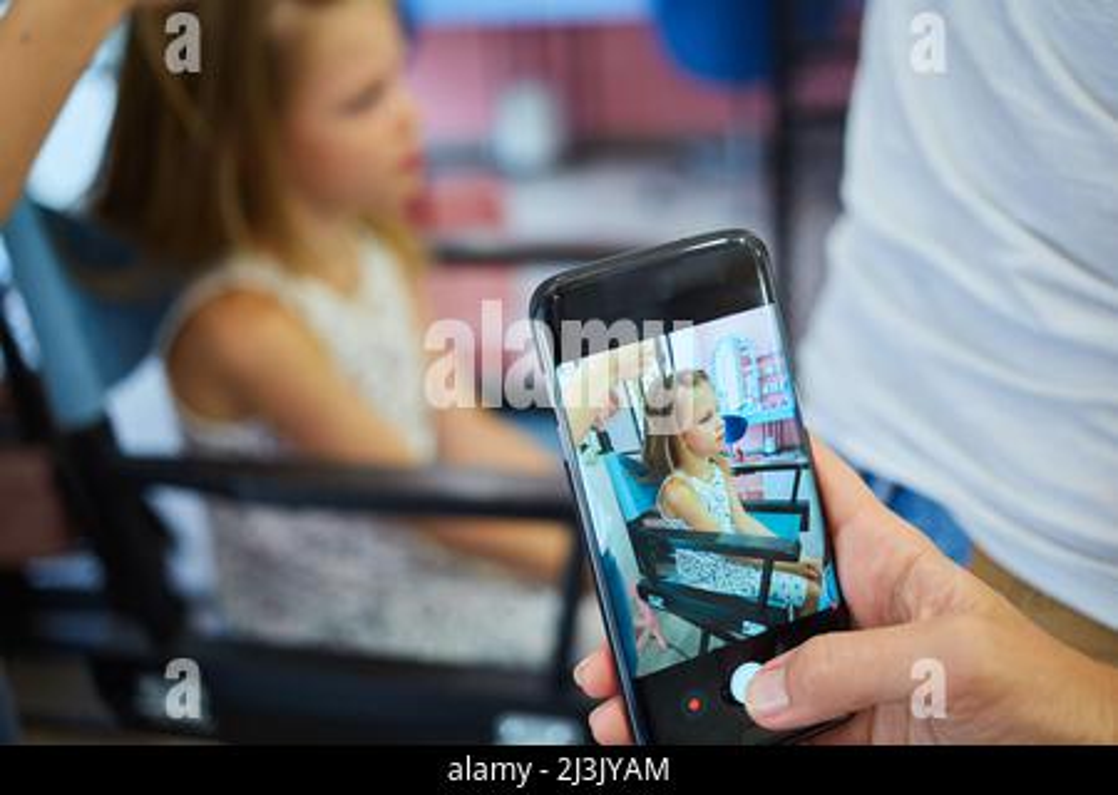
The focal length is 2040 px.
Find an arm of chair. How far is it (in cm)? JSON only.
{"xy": [386, 500], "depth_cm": 152.4}
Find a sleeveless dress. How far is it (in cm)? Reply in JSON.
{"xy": [351, 547], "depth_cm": 176.7}
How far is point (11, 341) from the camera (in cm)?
155.0
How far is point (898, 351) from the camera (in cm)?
116.1
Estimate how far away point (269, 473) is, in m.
1.550
